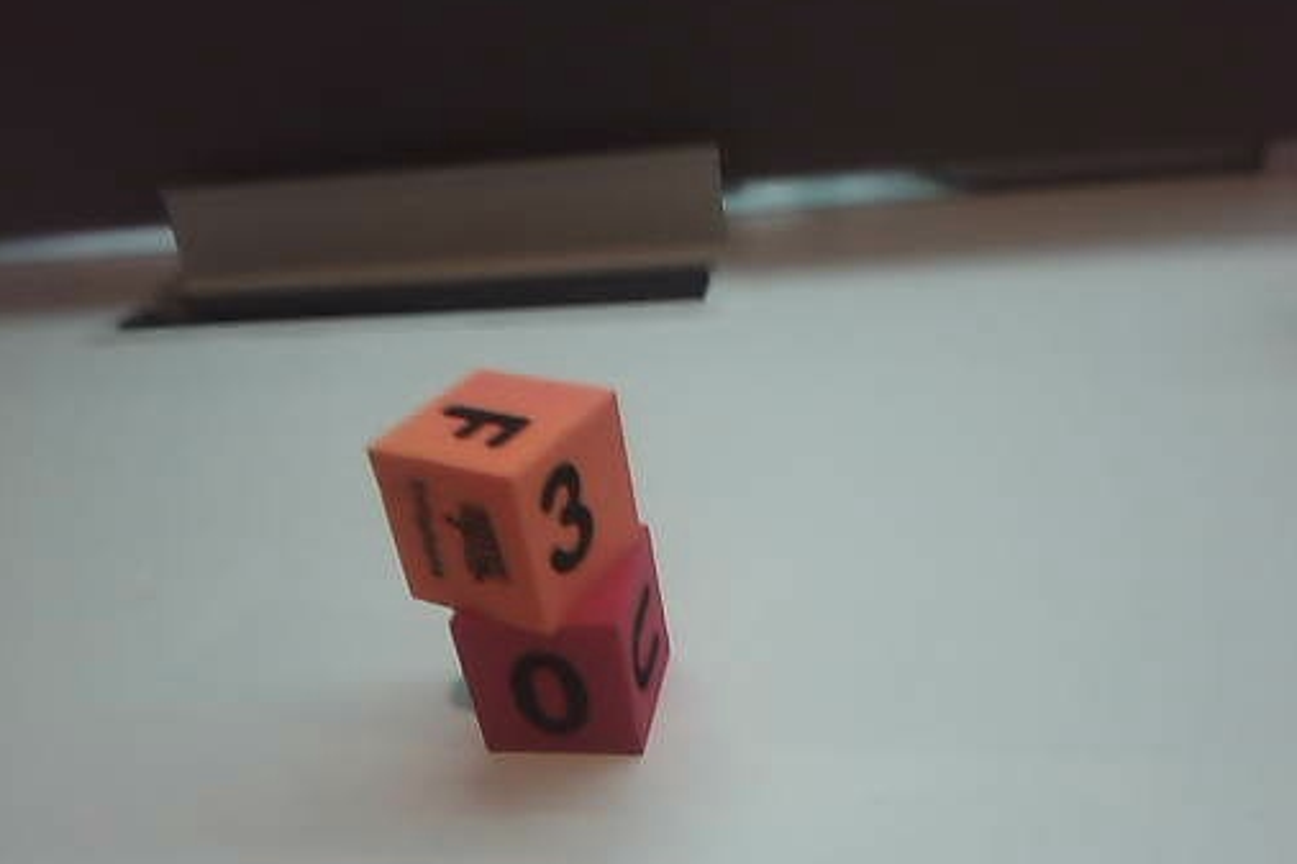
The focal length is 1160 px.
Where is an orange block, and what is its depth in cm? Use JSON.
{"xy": [503, 480], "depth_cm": 29.6}
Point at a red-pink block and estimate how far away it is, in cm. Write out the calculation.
Pixel: (578, 688)
Endpoints: (472, 692), (666, 633)
Apparent size = sqrt((666 - 472)**2 + (692 - 633)**2) = 203 px
Real size ~ 6.4 cm
Depth = focal length * real size / apparent size = 1160 * 6.4 / 203 = 36.6 cm
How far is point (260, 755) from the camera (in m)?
0.374
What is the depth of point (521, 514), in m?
0.302
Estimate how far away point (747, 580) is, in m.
0.417
